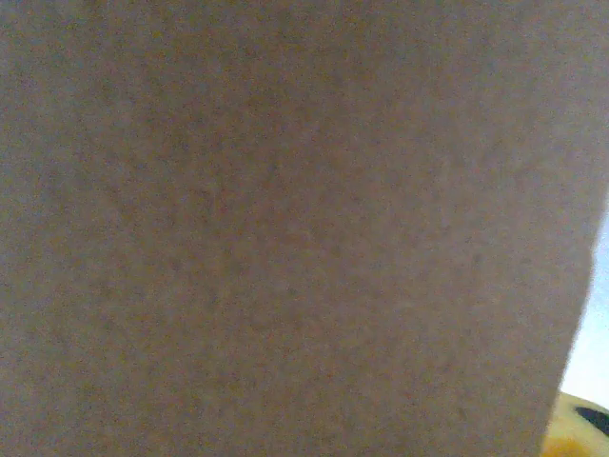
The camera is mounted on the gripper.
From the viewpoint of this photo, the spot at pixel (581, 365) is 23 cm away.
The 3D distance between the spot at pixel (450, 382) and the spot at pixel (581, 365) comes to 28 cm.
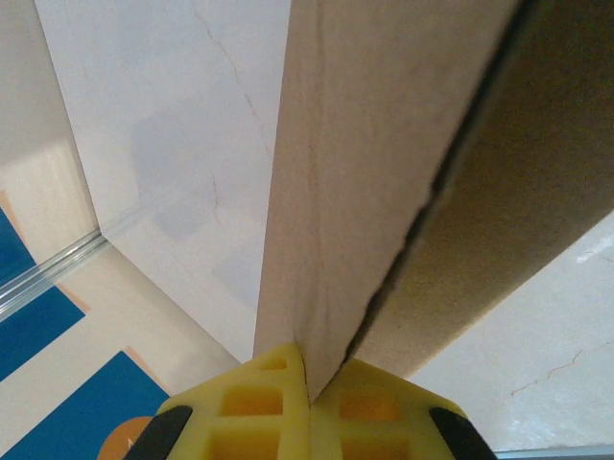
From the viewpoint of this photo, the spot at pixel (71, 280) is 81 cm away.
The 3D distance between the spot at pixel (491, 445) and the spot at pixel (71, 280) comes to 83 cm.
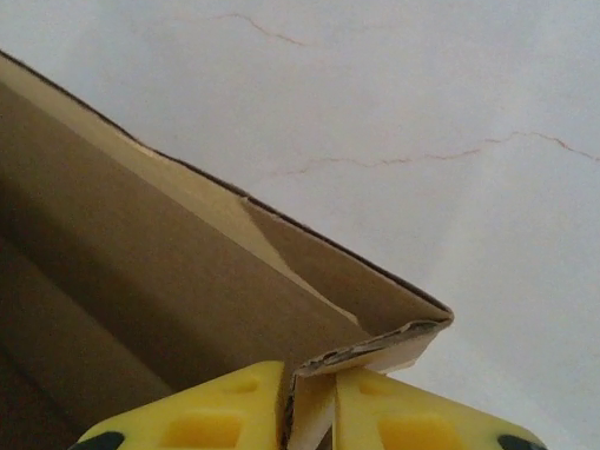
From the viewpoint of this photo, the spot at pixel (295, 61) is 34 cm away.
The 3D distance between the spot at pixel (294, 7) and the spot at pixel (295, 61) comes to 6 cm.
